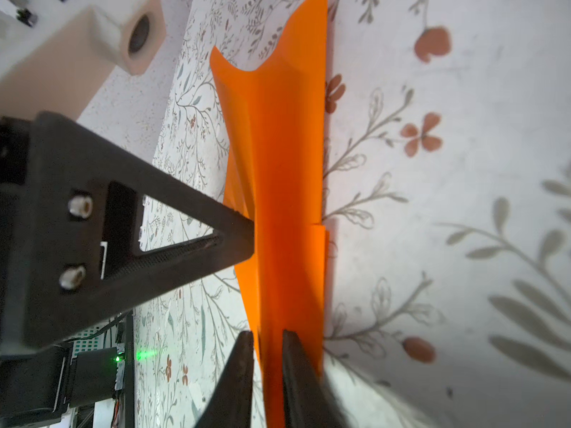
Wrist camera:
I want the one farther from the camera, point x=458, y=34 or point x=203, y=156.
Point x=203, y=156.

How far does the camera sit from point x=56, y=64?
8.7 cm.

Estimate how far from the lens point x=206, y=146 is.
21.8 cm.

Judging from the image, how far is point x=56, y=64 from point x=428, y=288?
14.9 cm.

